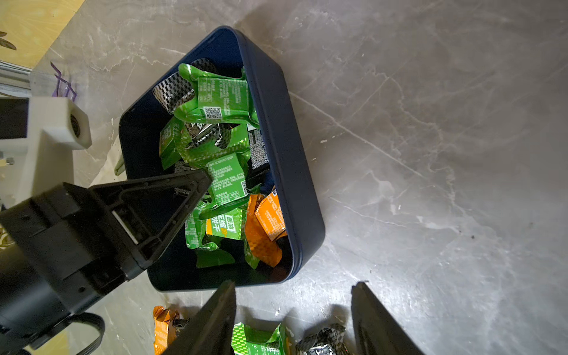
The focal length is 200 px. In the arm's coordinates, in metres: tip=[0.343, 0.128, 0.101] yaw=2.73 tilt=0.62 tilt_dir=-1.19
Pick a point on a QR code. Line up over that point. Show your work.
QR code: pixel (213, 113)
Going straight down, the gripper lands at: (336, 234)
Error right in the image ≈ -0.100 m
Error up in the image ≈ 0.099 m
Image right, in the arm's axes = (cos(yaw), sin(yaw)) = (cos(2.73), sin(2.73)) = (-0.916, 0.400)
Image up, in the arm's axes = (-sin(yaw), cos(yaw)) = (-0.400, -0.916)
Move = error right × image right + error up × image up = -0.100 × (-0.916, 0.400) + 0.099 × (-0.400, -0.916) = (0.052, -0.131) m
New position = tip + move = (0.343, 0.128) + (0.052, -0.131) = (0.395, -0.003) m
Distance to move = √(0.052² + (-0.131)²) = 0.141 m
Lined up before moving (within 0.02 m)? 0.141 ≥ 0.02, so no
